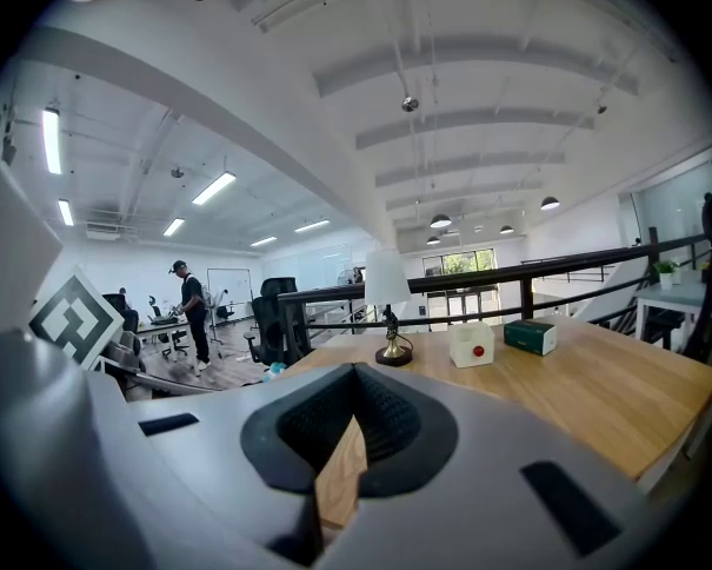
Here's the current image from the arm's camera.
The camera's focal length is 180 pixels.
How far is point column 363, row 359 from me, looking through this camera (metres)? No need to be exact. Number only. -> 0.6
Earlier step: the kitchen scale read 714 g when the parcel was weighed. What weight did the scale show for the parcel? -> The scale showed 714 g.
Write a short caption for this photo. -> A wide-angle view from a gripper over a wooden desk by a railing in a bright, open office.
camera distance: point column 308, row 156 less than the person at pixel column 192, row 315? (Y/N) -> Y
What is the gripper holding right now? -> Nothing
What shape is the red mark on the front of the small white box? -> The red mark is round.
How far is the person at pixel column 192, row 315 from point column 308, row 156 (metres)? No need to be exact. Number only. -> 2.7
